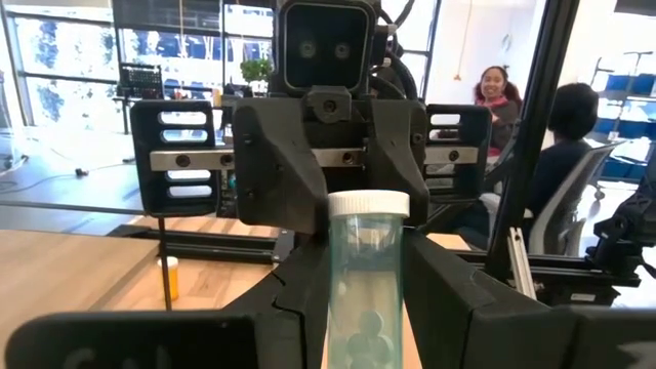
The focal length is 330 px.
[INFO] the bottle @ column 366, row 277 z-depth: 9.4 cm
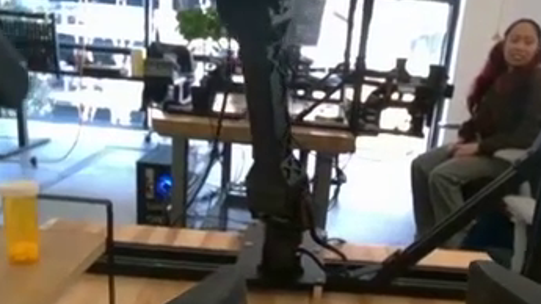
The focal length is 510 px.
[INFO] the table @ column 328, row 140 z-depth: 197.7 cm
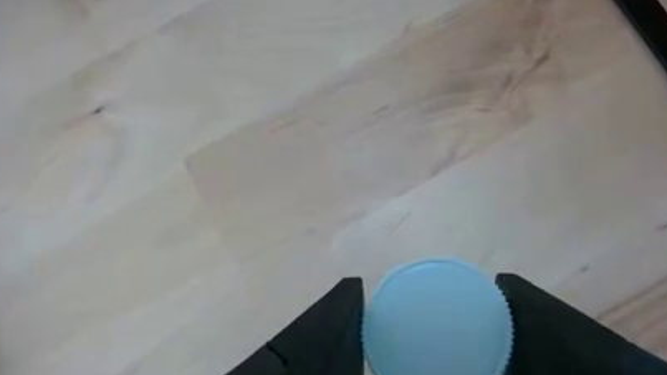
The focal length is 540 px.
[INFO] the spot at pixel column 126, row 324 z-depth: 16.1 cm
